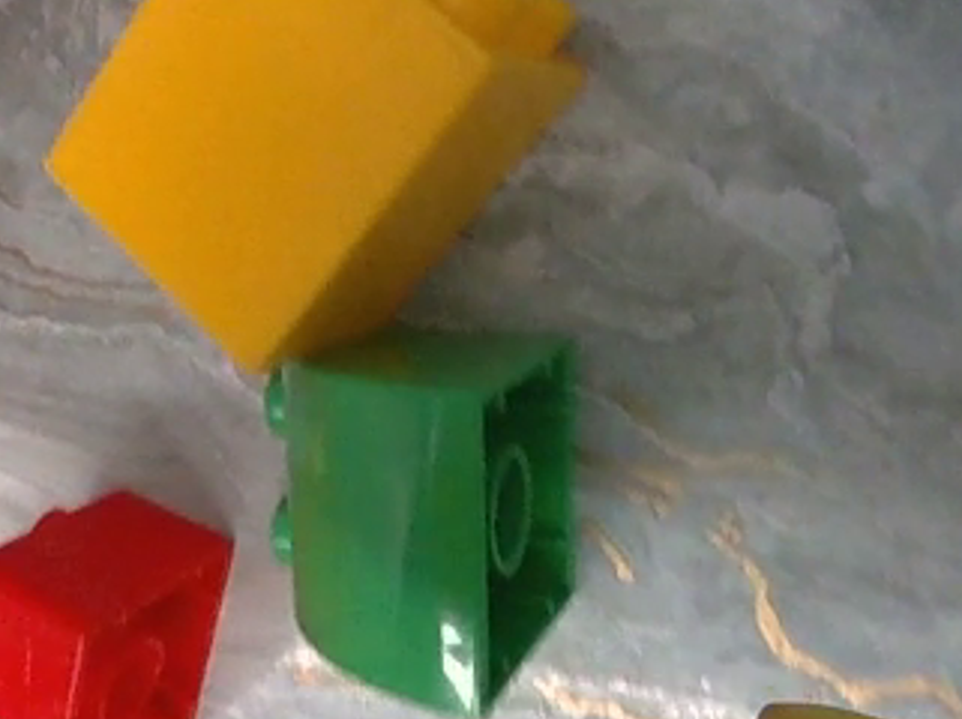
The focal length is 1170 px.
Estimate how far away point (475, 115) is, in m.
0.105
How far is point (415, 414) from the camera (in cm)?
10.7
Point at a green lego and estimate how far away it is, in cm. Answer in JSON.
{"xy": [427, 510], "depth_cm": 10.8}
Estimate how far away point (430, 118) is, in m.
0.101
